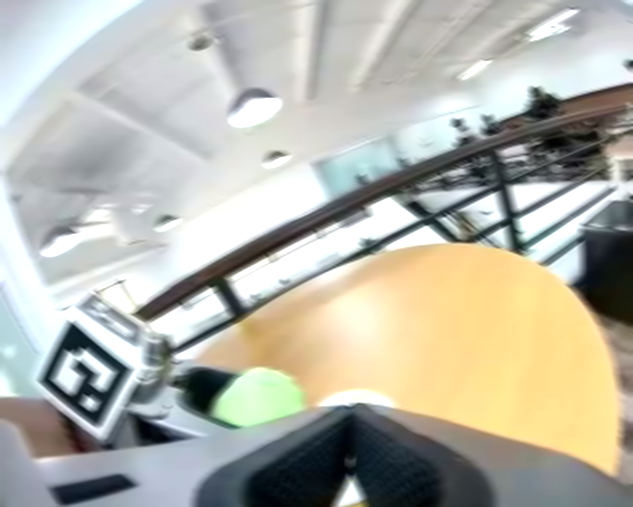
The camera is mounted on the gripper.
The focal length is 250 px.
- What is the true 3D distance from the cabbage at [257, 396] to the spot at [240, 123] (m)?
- 2.89m
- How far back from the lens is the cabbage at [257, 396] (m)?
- 0.19m
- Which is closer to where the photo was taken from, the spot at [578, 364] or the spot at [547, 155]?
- the spot at [578, 364]
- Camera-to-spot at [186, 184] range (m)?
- 6.04m
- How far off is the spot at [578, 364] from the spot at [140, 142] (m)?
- 5.70m
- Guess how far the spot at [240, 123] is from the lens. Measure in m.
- 2.52m
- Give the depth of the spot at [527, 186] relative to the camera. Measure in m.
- 3.05m
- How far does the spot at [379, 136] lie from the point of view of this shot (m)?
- 6.26m
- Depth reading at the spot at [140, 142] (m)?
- 4.05m
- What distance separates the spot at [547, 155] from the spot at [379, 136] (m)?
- 4.26m
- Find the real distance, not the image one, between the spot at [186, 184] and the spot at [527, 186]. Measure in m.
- 7.28m
